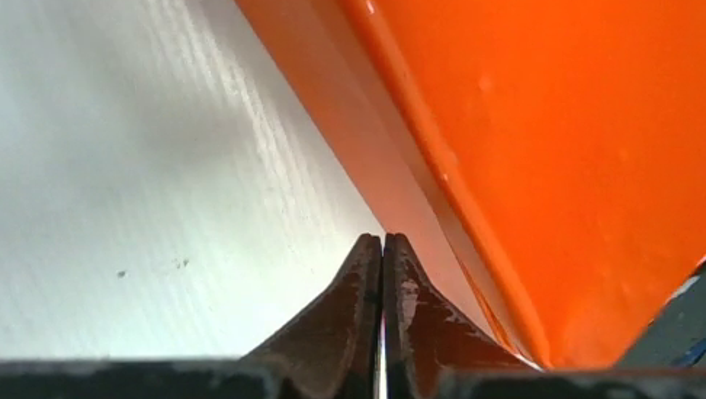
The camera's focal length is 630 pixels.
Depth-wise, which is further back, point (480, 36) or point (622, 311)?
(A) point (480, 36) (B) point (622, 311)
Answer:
(B)
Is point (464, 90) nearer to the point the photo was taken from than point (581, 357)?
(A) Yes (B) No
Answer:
(A)
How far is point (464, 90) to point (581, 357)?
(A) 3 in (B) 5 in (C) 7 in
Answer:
(A)
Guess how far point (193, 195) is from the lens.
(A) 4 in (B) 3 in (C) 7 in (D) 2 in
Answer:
(C)
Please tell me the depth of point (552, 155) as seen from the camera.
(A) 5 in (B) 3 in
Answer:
(A)
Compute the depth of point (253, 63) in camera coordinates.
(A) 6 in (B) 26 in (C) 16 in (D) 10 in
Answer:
(A)
